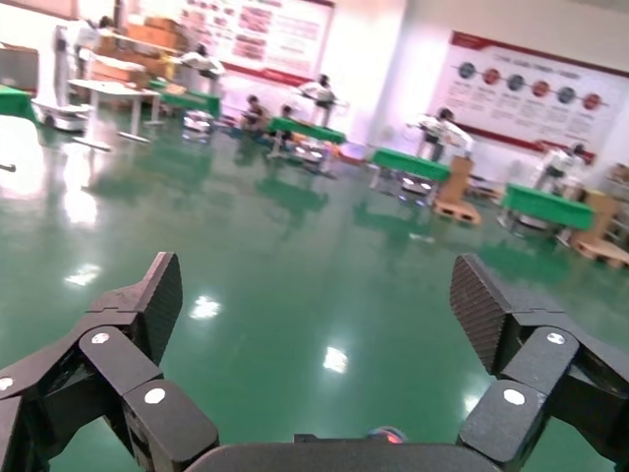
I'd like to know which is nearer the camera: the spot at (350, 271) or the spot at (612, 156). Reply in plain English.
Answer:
That would be the spot at (350, 271).
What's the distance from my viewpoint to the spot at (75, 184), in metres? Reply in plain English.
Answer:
Its depth is about 3.28 m.
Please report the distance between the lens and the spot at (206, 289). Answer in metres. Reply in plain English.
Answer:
Estimated at 2.40 m.
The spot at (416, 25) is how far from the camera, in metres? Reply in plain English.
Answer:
Around 6.55 m.
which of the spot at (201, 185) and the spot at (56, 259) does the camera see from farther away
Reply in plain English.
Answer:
The spot at (201, 185), I'd say.
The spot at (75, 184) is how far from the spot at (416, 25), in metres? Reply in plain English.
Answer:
They're about 5.47 m apart.
